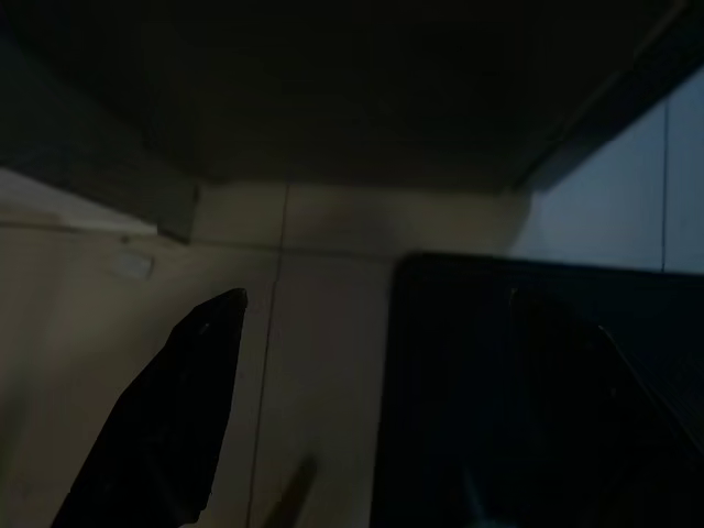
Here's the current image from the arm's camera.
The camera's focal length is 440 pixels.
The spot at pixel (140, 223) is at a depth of 66.4 cm.
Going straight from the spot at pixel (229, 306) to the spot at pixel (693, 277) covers 73.6 cm.
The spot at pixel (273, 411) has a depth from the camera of 69.9 cm.
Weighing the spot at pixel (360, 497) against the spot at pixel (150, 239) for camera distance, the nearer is the spot at pixel (360, 497).
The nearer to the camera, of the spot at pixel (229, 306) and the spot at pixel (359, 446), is the spot at pixel (229, 306).
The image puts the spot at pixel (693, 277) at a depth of 62.2 cm.
